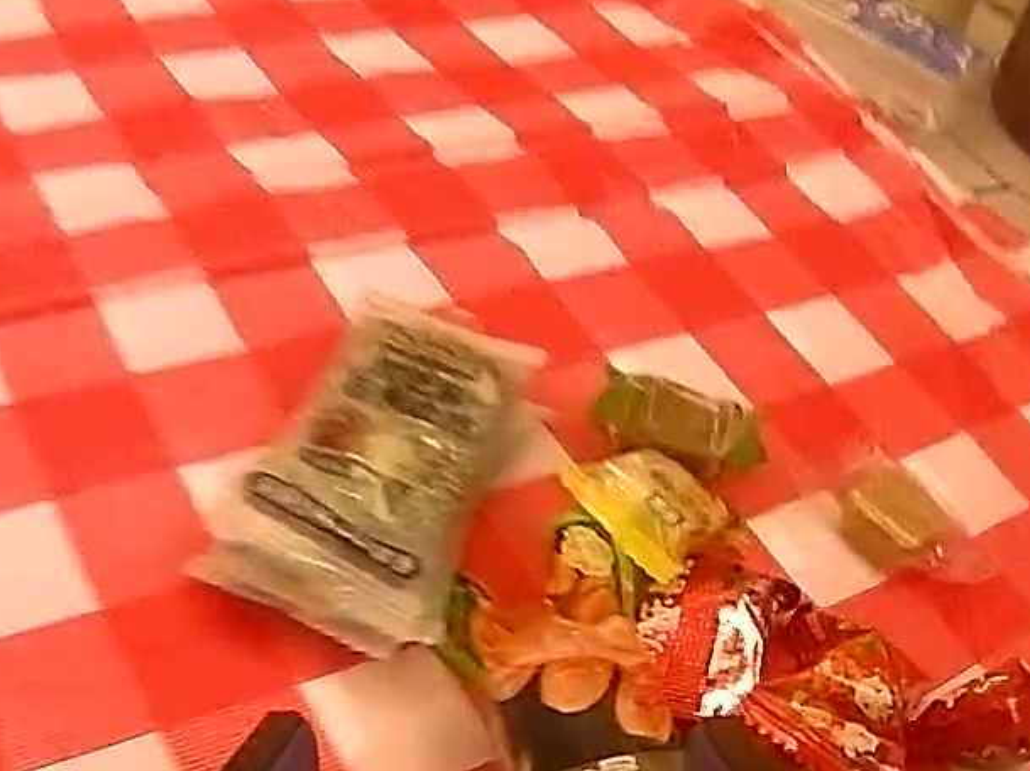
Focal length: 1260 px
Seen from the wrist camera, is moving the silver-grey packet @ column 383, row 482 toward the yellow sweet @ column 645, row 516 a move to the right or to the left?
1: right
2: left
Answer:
1
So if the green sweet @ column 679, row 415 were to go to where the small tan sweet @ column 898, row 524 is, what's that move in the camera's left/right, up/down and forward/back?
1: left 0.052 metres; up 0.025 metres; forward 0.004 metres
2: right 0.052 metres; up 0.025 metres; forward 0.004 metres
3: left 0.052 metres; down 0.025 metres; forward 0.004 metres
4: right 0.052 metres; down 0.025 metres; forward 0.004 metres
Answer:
4
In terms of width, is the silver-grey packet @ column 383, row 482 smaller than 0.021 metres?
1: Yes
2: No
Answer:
2
